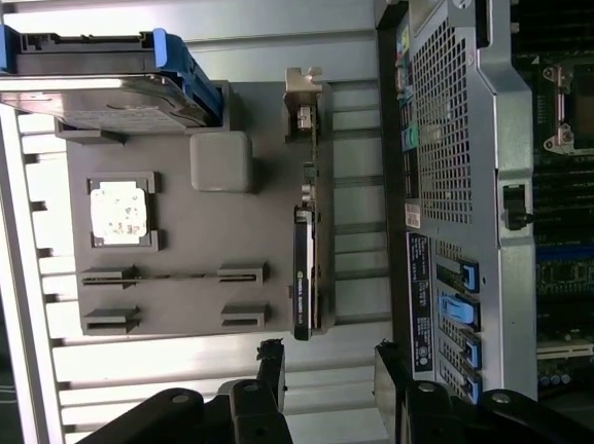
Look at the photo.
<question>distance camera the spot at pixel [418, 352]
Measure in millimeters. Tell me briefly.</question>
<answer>Around 334 millimeters.</answer>
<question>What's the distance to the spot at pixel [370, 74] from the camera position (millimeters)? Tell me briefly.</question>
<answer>Somewhere near 335 millimeters.</answer>
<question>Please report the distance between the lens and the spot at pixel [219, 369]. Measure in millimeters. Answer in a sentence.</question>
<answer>Its depth is about 355 millimeters.</answer>
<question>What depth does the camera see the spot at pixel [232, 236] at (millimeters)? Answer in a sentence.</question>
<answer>It's 339 millimeters away.</answer>
